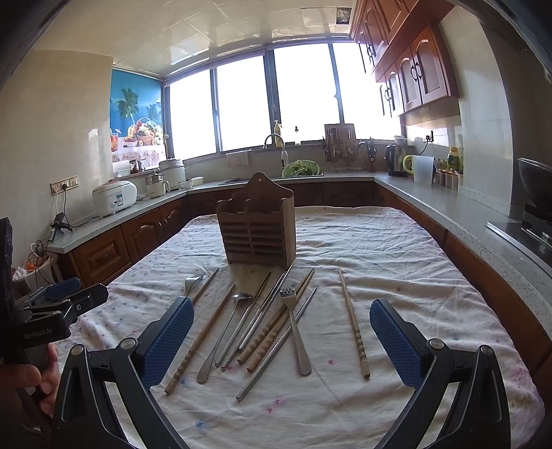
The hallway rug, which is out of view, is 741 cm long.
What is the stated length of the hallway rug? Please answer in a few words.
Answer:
741 cm
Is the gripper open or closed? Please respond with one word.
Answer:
Open
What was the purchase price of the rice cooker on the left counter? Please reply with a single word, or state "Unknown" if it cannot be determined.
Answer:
Unknown
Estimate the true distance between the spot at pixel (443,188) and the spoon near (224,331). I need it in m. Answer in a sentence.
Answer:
I'd say 1.140m.
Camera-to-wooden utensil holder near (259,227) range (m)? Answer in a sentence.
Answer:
Its depth is about 0.403m.
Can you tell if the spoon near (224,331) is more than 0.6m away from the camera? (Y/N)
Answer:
N
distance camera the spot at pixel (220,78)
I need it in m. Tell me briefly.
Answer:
1.850m.
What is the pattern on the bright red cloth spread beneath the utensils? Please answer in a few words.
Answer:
The cloth is whitish, not red.
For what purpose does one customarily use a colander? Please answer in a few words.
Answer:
Draining liquid from food
